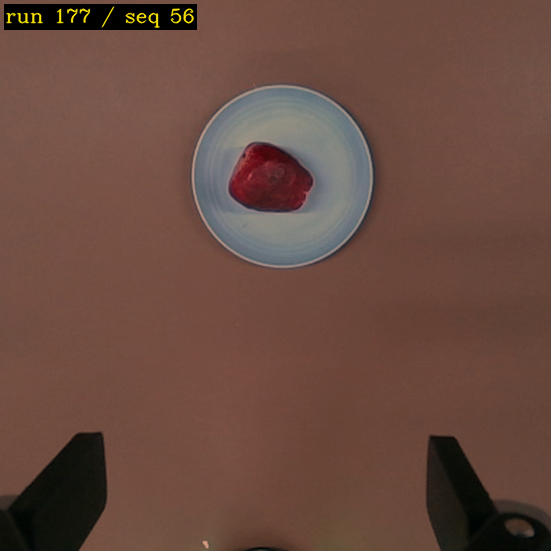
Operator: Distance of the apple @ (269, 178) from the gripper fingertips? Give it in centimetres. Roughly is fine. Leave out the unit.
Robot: 42
